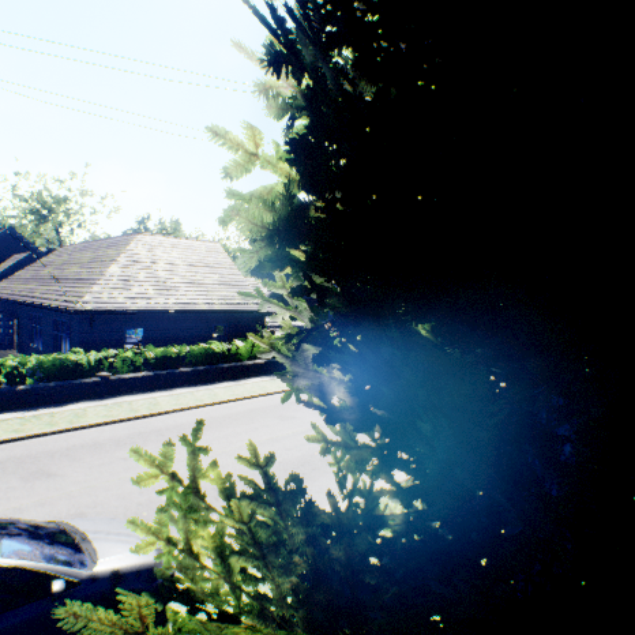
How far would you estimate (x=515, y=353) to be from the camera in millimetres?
2118

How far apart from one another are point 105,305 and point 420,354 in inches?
815

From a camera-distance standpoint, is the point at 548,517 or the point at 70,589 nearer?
the point at 548,517

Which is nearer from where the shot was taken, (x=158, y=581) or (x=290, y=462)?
(x=158, y=581)

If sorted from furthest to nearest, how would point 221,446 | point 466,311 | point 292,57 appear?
point 221,446 > point 466,311 > point 292,57

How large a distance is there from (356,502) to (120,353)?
16417mm

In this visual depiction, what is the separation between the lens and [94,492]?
30.8ft

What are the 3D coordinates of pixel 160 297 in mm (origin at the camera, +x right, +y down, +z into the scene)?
(-8261, -1007, 22407)

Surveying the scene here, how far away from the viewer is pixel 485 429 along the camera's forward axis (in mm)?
2604

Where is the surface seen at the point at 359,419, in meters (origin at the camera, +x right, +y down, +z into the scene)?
(0.24, 0.60, 2.58)

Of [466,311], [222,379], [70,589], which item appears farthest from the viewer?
[222,379]

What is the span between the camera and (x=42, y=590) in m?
4.68

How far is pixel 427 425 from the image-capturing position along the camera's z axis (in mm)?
2035

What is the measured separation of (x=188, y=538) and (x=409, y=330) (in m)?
1.94

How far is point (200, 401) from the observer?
674 inches

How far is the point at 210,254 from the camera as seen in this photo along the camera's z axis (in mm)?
28359

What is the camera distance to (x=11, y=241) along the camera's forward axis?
2026 inches

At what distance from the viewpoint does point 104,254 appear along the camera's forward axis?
84.8 feet

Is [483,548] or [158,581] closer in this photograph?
[483,548]

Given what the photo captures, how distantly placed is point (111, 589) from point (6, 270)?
158ft

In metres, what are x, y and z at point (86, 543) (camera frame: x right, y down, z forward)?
(-3.11, 3.04, 5.68)

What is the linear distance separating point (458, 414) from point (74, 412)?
15696mm

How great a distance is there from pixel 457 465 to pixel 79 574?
4.57m
